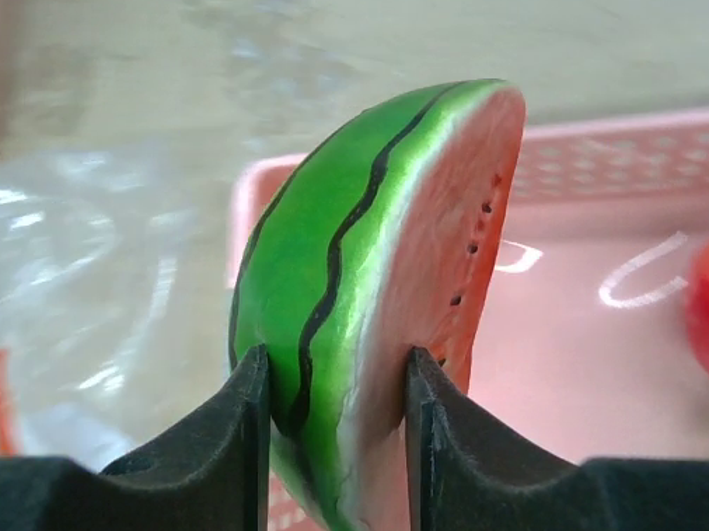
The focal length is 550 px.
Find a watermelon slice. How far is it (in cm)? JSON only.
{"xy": [367, 264], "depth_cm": 12.4}
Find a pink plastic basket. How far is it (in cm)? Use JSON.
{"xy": [584, 366], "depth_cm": 28.4}
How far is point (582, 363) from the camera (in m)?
0.285
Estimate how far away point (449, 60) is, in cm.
33.2
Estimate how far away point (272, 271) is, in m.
0.138
